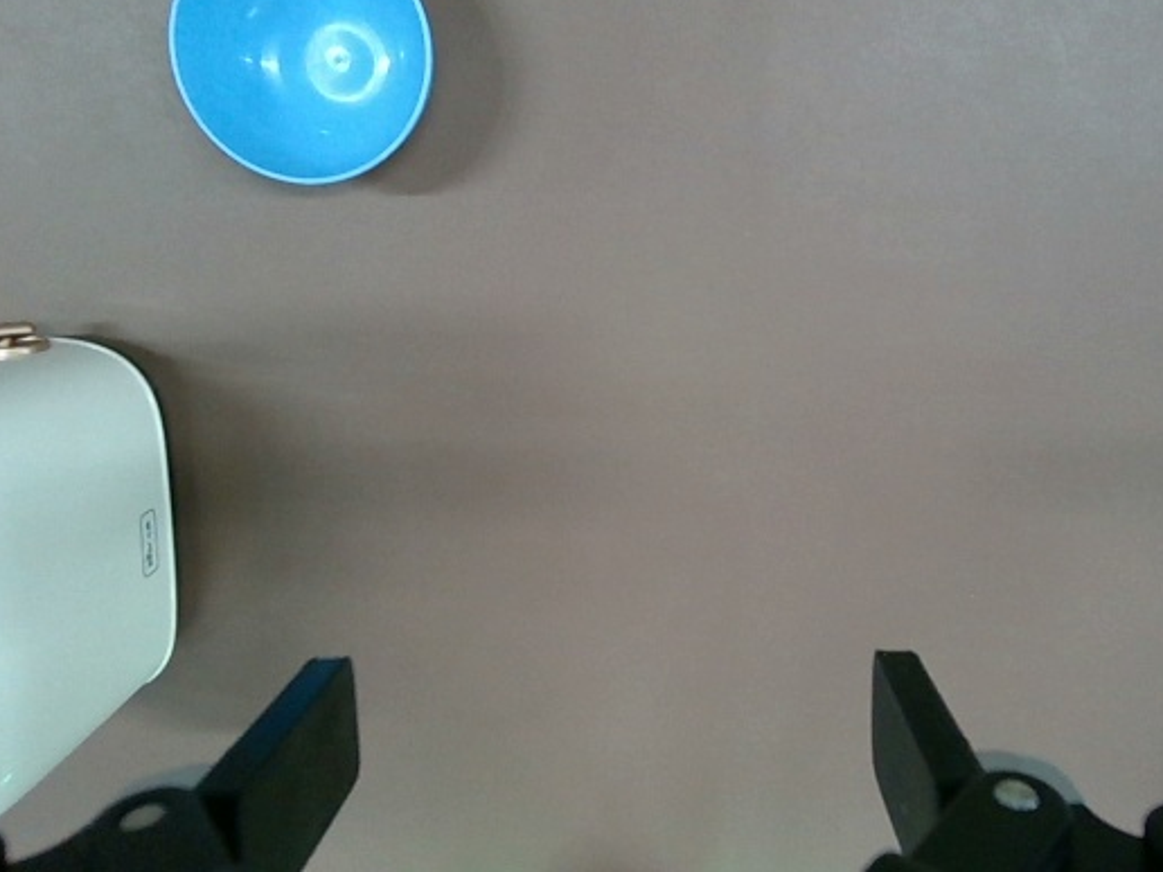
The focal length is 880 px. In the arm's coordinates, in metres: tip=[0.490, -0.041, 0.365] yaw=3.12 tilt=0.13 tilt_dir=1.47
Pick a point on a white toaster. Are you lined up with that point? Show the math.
White toaster: pixel (37, 555)
Where the gripper would land: (662, 310)
Offset right in the picture: about -0.310 m
Offset up in the picture: about -0.094 m
Picture right, in the arm's axes = (cos(yaw), sin(yaw)) = (cos(3.12), sin(3.12)) = (-1.000, 0.022)
Picture up, in the arm's axes = (-sin(yaw), cos(yaw)) = (-0.022, -1.000)
Move = offset right * picture right + offset up * picture up = -0.310 * (-1.000, 0.022) + (-0.094) * (-0.022, -1.000) = (0.312, 0.087) m
New position = tip + move = (0.490, -0.041) + (0.312, 0.087) = (0.802, 0.046) m
Length of the move = sqrt(0.312^2 + 0.087^2) = 0.324 m
Lined up (within 0.02 m)? 0.324 >= 0.02, so no
